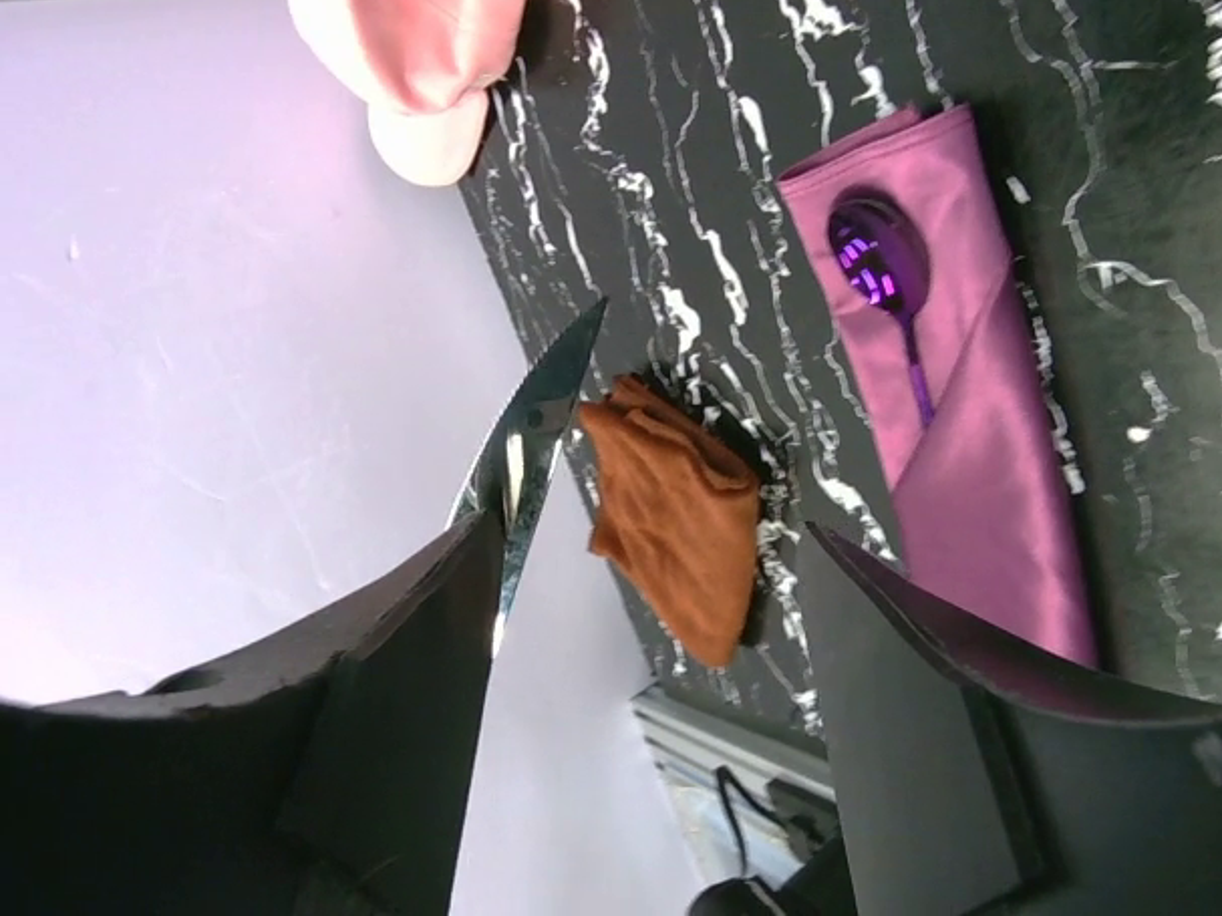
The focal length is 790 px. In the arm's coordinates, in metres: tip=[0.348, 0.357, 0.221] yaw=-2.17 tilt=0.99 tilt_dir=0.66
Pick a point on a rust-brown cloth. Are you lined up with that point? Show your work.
Rust-brown cloth: at (677, 492)
Spot straight below the gripper: (1183, 284)
Gap right in the image ≈ -0.224 m
Gap up in the image ≈ -0.213 m
Image right, in the arm's axes = (cos(yaw), sin(yaw)) = (cos(-2.17), sin(-2.17)) = (-0.564, -0.826)
Image up, in the arm's axes = (-sin(yaw), cos(yaw)) = (0.826, -0.564)
Move = gap right * image right + gap up * image up = -0.224 * (-0.564, -0.826) + (-0.213) * (0.826, -0.564) = (-0.050, 0.305) m
Target = tip + move = (0.348, 0.357) + (-0.050, 0.305) = (0.298, 0.662) m
Length of the move = sqrt((-0.050)^2 + 0.305^2) = 0.309 m
Lined up (within 0.02 m)? 0.309 >= 0.02, so no
